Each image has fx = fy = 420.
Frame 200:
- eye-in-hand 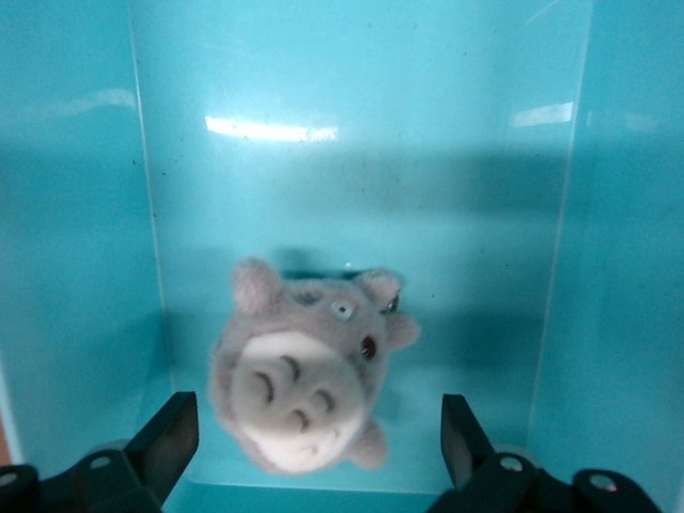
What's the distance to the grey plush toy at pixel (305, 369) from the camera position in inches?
Measured from the camera, the grey plush toy at pixel (305, 369) is 6.6 in away.
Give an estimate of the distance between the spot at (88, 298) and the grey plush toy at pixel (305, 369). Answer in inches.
As the crow flies, the spot at (88, 298) to the grey plush toy at pixel (305, 369) is 4.0 in.
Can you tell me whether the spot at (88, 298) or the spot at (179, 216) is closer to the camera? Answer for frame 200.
Of the spot at (179, 216) and the spot at (88, 298), the one nearer the lens is the spot at (88, 298).
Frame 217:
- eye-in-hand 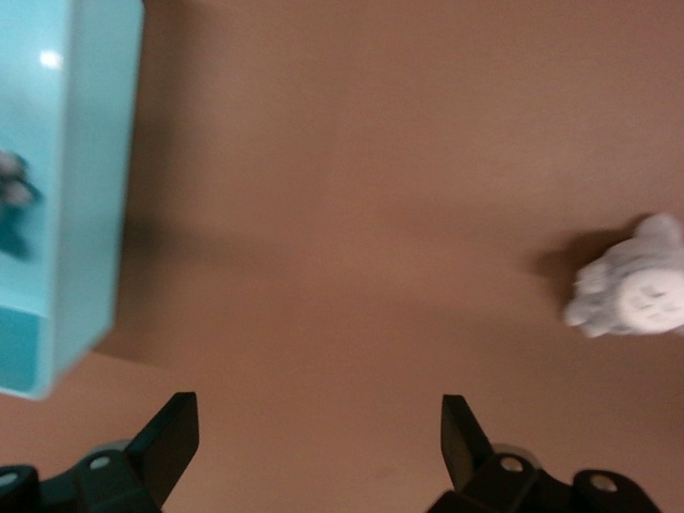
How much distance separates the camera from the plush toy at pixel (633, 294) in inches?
From the lens, the plush toy at pixel (633, 294) is about 12.4 in away.
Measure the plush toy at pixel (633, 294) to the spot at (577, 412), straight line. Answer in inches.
The 3D distance between the plush toy at pixel (633, 294) and the spot at (577, 412) comes to 6.6 in.
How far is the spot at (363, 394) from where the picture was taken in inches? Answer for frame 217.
The camera depth at the spot at (363, 394) is 16.5 in.
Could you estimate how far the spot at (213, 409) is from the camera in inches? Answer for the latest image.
The depth of the spot at (213, 409) is 16.9 in.
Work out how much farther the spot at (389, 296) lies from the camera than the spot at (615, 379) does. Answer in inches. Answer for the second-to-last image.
With the spot at (615, 379) set to zero depth, the spot at (389, 296) sits at 1.7 in.
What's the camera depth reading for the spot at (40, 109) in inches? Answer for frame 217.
The distance from the camera to the spot at (40, 109) is 13.8 in.
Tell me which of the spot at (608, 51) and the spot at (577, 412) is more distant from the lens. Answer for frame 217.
When the spot at (608, 51) and the spot at (577, 412) are compared by camera distance, the farther is the spot at (577, 412).
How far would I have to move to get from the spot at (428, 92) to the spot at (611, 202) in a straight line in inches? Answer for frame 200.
Going straight from the spot at (428, 92) to the spot at (611, 202) covers 3.9 in.
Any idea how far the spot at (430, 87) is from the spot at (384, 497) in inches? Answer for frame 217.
The distance separating the spot at (430, 87) and the spot at (384, 497) is roughly 16.6 in.
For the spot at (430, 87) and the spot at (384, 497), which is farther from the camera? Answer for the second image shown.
Between the spot at (430, 87) and the spot at (384, 497), the more distant from the lens is the spot at (384, 497).
